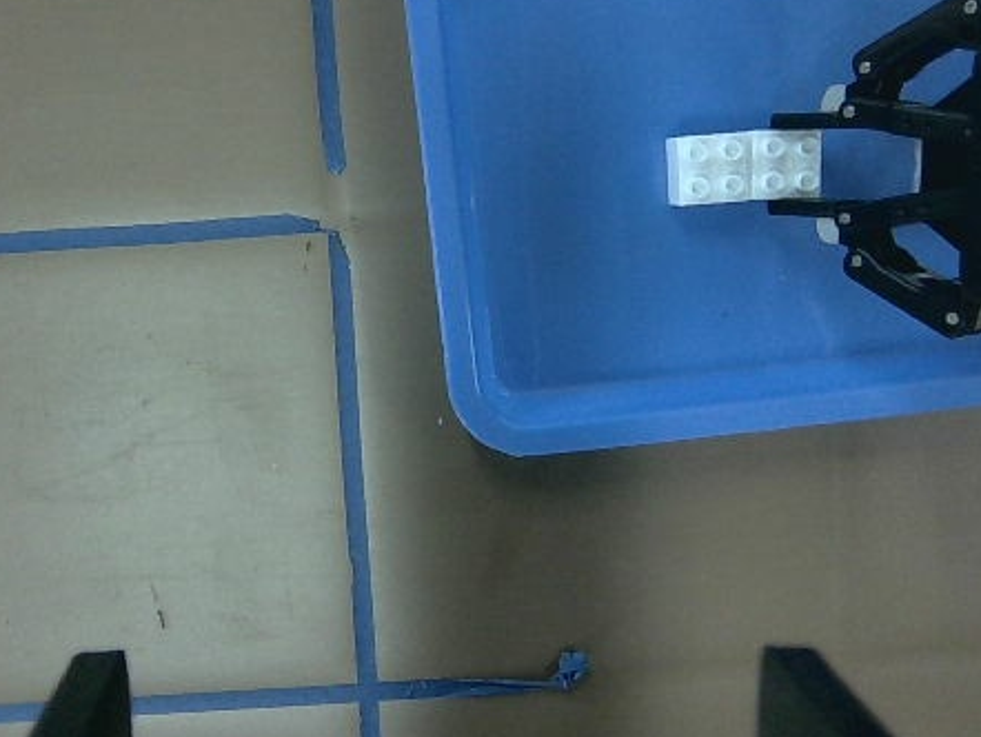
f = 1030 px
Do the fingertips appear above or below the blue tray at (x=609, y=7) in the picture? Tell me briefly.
The fingertips appear below the blue tray at (x=609, y=7) in the picture.
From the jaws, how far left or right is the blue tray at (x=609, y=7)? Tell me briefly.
Close to 9.9 cm right.
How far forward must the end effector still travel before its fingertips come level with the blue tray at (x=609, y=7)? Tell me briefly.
Still 35.1 cm.
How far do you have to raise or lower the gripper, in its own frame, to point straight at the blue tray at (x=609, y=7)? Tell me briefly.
Offset is 15.4 cm up.
